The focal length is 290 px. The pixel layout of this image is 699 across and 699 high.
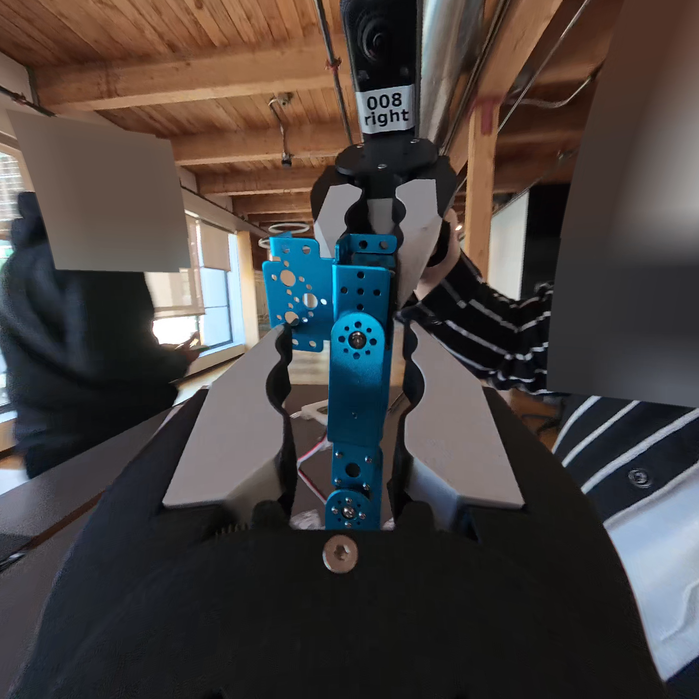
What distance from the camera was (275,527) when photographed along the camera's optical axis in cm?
5.7

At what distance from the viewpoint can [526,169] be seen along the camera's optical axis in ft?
14.359

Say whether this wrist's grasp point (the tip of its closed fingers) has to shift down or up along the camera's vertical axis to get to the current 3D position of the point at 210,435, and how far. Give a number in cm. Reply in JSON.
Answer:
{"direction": "down", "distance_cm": 3.7}

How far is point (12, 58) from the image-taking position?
8.450 ft

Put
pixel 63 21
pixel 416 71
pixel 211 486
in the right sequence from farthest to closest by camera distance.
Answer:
pixel 63 21 → pixel 416 71 → pixel 211 486

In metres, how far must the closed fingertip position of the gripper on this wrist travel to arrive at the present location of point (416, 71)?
0.166

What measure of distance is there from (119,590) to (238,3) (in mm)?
3372

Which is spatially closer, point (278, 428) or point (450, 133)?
point (278, 428)

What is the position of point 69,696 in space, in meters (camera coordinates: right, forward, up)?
(-0.035, 0.037, -0.044)

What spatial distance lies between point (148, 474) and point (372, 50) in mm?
238

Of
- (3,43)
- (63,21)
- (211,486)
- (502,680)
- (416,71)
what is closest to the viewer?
(502,680)

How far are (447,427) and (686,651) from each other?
25.3cm

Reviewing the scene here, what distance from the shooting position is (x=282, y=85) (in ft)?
8.271

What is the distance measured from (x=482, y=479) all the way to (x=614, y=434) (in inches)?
11.09

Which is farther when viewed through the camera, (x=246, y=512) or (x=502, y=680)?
(x=246, y=512)

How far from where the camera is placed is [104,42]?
2.431 metres

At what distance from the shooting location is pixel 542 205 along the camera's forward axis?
4.393 meters

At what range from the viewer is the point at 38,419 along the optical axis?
0.655m

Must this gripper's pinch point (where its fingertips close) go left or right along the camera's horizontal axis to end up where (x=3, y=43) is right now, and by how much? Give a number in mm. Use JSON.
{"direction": "left", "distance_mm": 2862}

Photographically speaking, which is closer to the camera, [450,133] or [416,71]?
[416,71]

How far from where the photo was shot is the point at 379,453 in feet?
0.487

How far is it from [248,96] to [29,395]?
3.723 meters

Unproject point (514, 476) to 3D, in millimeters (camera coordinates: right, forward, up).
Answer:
(37, 66, -29)

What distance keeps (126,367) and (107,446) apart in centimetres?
18.6

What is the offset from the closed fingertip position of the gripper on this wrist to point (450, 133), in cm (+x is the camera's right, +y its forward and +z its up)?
(107.9, 297.7, 228.8)

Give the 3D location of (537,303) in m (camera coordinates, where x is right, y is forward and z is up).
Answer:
(0.239, 0.373, 0.058)

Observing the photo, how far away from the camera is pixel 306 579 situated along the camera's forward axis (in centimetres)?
4.7
